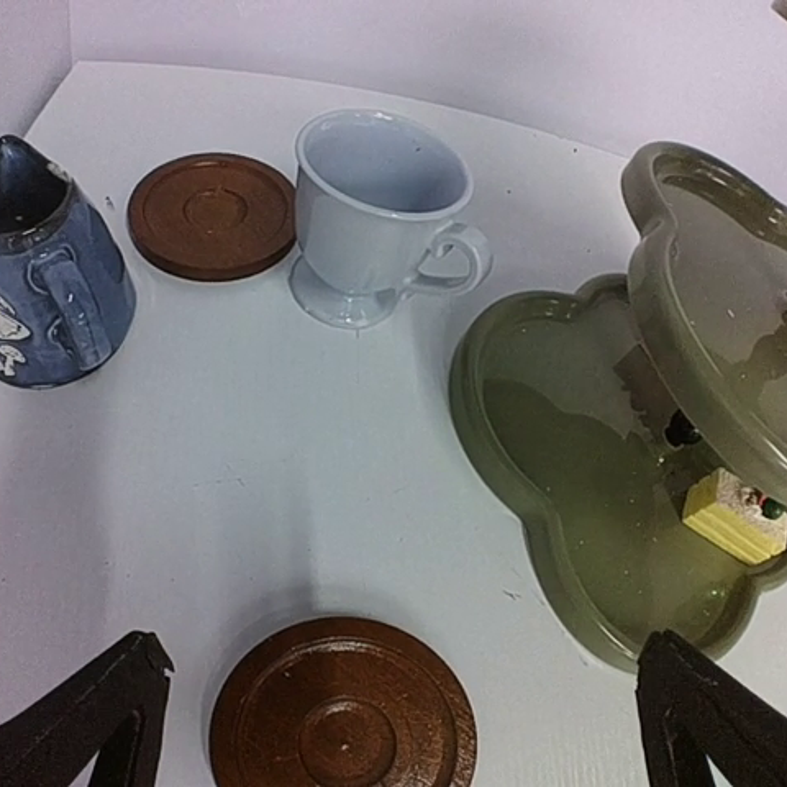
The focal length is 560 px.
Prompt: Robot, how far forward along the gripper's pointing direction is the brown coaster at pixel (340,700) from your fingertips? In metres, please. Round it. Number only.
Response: 0.06

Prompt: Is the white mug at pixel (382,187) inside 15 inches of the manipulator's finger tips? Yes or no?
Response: Yes

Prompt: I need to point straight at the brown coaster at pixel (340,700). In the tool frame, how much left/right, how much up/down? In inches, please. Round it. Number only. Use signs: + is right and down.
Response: [-1, 4]

